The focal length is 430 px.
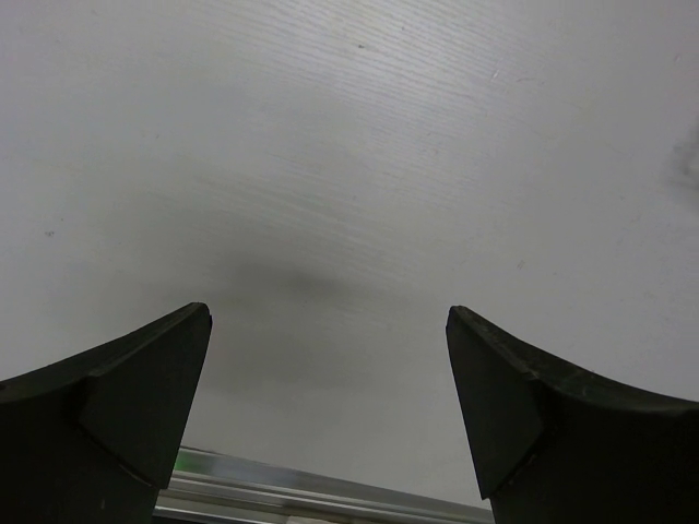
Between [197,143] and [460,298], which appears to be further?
[460,298]

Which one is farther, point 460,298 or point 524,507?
point 460,298

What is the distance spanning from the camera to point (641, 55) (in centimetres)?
25.1

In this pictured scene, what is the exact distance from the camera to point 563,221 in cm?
27.9

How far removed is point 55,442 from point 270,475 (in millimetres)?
288

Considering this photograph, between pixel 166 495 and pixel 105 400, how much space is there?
303mm

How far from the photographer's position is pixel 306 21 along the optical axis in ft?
0.77

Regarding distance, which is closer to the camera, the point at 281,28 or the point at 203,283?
the point at 281,28

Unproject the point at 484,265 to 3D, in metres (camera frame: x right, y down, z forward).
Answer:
(0.095, 0.000, 0.285)

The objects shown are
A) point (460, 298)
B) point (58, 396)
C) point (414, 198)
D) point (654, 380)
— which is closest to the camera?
point (58, 396)

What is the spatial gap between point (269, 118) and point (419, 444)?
0.840 feet

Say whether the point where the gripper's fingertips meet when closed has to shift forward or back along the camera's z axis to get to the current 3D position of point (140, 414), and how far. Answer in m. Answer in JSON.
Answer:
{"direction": "back", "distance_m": 0.047}

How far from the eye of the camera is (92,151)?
0.25 meters

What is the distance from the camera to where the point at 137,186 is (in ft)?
0.83

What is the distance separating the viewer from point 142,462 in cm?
10.3

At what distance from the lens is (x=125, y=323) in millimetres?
279

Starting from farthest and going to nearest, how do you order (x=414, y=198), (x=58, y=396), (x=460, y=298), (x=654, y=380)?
(x=654, y=380) → (x=460, y=298) → (x=414, y=198) → (x=58, y=396)

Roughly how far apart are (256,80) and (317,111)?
0.126ft

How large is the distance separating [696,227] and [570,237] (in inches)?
3.49

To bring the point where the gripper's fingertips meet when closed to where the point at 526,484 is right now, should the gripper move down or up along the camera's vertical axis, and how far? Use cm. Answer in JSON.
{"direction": "down", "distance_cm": 2.7}

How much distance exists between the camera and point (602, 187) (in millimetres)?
274

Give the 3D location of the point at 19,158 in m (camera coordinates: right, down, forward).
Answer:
(-0.186, -0.062, 0.245)

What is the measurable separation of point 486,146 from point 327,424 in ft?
0.72

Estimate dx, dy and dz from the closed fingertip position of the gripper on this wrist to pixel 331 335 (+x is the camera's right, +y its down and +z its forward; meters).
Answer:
(-0.001, 0.031, 0.143)

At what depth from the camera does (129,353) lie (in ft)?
0.32

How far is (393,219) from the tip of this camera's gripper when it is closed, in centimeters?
13.6

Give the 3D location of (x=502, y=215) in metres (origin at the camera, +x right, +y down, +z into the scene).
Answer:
(0.104, -0.033, 0.275)
